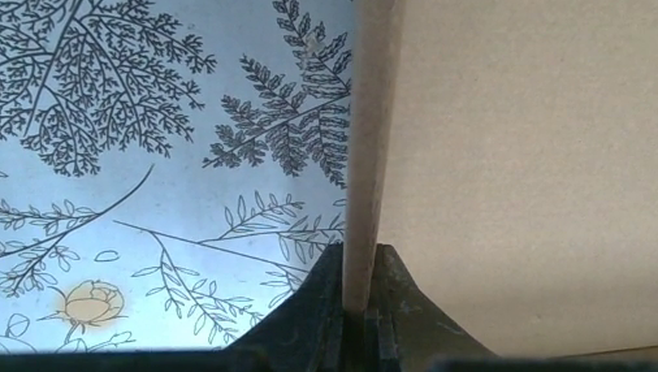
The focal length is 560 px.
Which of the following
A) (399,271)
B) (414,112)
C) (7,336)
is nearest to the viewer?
(399,271)

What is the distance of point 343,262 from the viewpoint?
0.116 metres

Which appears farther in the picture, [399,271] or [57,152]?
[57,152]

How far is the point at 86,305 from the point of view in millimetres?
180

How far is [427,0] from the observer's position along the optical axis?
0.126 meters

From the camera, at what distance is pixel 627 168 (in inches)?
6.22

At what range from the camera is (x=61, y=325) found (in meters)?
0.183

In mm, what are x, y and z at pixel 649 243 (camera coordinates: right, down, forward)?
(106, 19, 176)

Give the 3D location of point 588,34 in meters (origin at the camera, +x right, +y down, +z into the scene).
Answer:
(0.065, -0.038, 0.134)

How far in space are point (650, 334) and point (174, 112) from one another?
0.620 feet

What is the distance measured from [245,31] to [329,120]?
0.106ft

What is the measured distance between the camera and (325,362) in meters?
0.072

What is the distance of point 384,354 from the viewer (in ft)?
0.247

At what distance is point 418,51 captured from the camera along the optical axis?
13.3 cm

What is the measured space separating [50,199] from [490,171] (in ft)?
0.400

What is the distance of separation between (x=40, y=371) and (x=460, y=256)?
151 millimetres

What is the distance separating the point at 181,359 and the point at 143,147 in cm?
12.7

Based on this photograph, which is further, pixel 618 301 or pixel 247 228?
pixel 618 301

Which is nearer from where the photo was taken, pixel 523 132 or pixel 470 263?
pixel 523 132

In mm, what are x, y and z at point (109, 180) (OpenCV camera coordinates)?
(-59, -2, 157)

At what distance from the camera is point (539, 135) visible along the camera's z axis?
0.149 m

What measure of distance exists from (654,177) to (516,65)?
63 millimetres

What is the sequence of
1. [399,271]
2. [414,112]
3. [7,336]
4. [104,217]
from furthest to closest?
[7,336]
[104,217]
[414,112]
[399,271]
